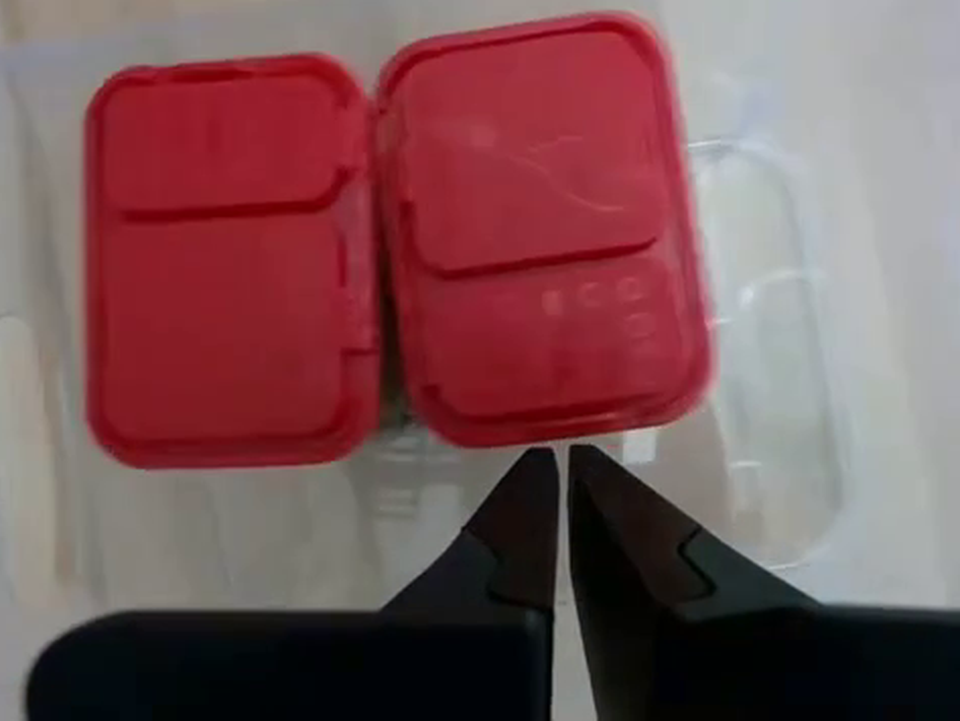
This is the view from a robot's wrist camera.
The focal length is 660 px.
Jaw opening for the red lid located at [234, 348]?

~4.6cm

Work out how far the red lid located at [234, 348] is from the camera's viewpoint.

~10.1cm

